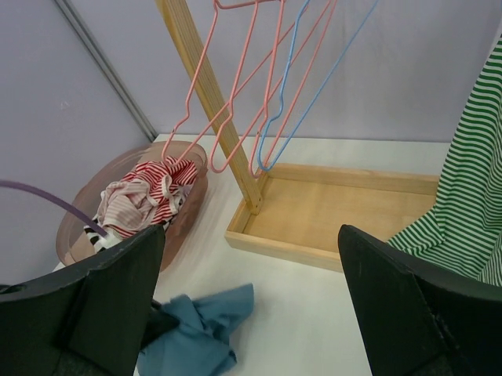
Only counting the approach direction, the blue garment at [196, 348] is forward of the fingertip plane by 32 millimeters.
Laterally, the blue garment lies away from the gripper tips by 83 millimeters left.
